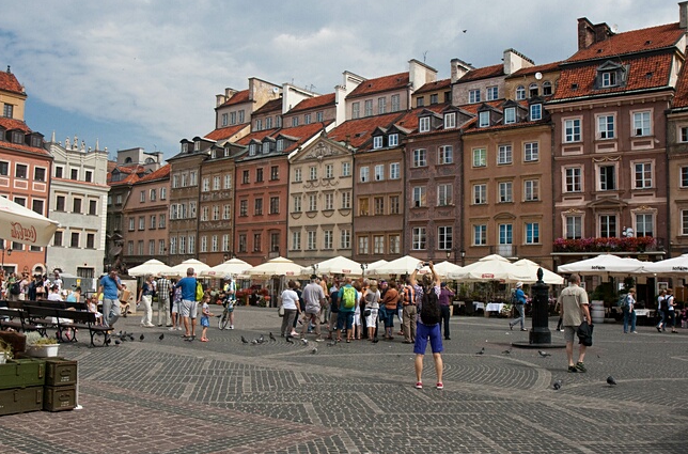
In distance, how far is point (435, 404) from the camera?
10060mm

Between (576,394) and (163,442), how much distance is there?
20.9 feet

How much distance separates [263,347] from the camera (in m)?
18.0

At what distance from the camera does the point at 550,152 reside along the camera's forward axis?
146ft

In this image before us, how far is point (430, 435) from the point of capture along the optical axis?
8.05m

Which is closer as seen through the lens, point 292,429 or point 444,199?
point 292,429

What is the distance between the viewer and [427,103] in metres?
55.6

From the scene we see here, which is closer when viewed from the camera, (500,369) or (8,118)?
(500,369)

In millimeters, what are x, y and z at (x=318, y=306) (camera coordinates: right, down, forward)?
(-691, 2174, 21096)

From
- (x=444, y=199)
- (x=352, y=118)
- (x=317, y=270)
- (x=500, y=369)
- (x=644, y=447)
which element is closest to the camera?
(x=644, y=447)

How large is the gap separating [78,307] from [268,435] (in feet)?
39.6

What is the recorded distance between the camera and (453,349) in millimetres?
18257

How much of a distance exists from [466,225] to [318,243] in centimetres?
1202

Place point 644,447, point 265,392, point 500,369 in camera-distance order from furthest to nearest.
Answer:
point 500,369 → point 265,392 → point 644,447

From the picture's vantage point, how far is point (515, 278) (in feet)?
104

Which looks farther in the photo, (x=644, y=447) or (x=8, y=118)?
(x=8, y=118)

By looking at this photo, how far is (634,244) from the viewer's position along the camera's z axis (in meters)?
40.0

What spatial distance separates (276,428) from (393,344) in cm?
1165

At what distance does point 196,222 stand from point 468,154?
25754 mm

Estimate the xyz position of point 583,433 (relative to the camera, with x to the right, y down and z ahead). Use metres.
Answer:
(2.59, 2.23, 8.32)

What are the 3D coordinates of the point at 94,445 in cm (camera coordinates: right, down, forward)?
(-234, 205, 717)

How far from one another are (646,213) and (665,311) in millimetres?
13885

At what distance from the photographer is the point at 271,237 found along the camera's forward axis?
57.9 m
